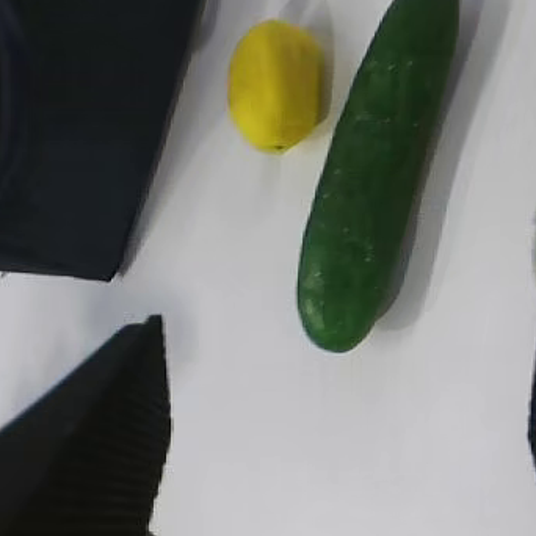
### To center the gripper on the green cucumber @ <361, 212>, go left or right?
right

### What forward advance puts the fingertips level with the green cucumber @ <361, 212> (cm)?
roughly 20.6 cm

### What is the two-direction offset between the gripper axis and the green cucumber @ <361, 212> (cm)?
right by 1.1 cm, down by 6.7 cm

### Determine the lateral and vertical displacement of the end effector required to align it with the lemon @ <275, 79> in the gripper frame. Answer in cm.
left by 3.0 cm, down by 2.5 cm

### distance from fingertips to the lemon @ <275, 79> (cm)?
roughly 27.6 cm

